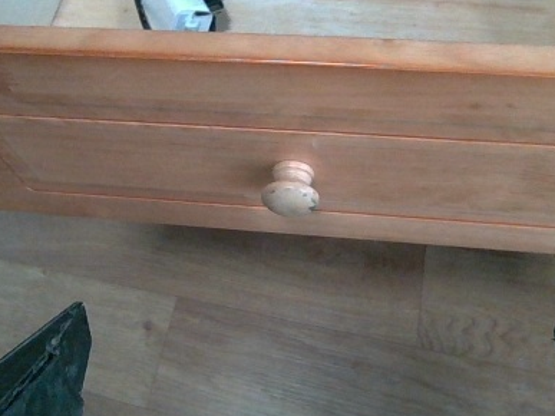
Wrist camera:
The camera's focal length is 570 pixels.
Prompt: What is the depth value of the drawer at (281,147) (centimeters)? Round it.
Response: Approx. 24 cm.

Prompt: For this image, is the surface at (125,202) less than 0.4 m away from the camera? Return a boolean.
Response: True

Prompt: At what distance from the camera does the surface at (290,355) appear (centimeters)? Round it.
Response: Approx. 55 cm.

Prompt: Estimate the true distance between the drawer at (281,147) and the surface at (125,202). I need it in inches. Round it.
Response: Approx. 4 in.

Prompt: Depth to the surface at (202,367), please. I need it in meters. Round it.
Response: Approx. 0.55 m.

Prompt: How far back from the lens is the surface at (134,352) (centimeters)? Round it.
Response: Approx. 56 cm.

